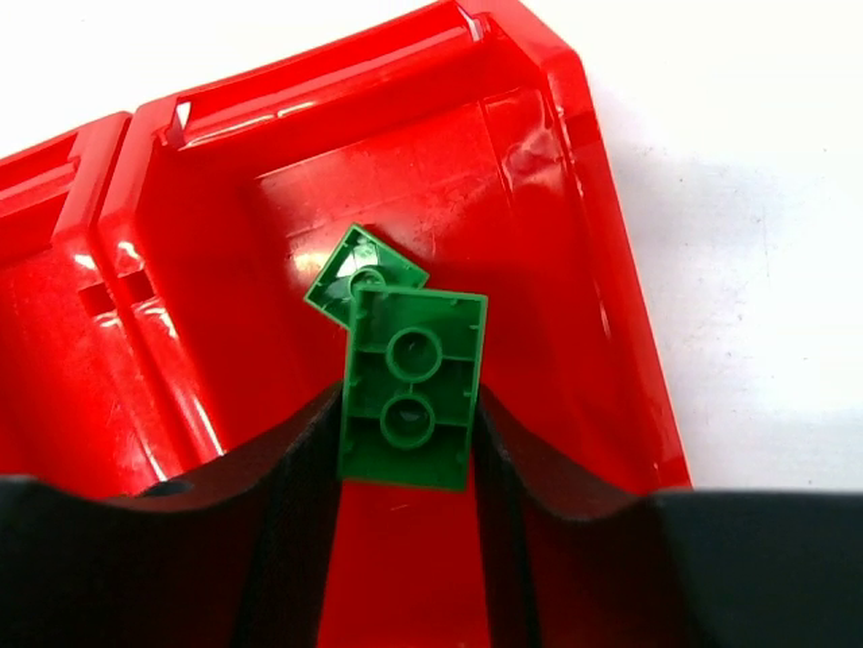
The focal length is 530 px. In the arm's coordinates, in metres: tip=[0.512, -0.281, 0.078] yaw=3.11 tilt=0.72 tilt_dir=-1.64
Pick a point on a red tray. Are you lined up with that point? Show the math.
Red tray: pixel (614, 311)
Where the gripper would land, going straight down: (408, 390)
Error right in the picture ~ 0.050 m
Error up in the picture ~ 0.026 m
Picture right, in the arm's axes = (cos(yaw), sin(yaw)) = (cos(3.11), sin(3.11)) = (-1.000, 0.032)
Picture up, in the arm's axes = (-sin(yaw), cos(yaw)) = (-0.032, -1.000)
Move = error right * picture right + error up * picture up = 0.050 * (-1.000, 0.032) + 0.026 * (-0.032, -1.000) = (-0.051, -0.024) m
New position = tip + move = (0.512, -0.281) + (-0.051, -0.024) = (0.461, -0.305) m
Distance to move = sqrt((-0.051)**2 + (-0.024)**2) = 0.056 m
Lined up (within 0.02 m)? 0.056 >= 0.02, so no
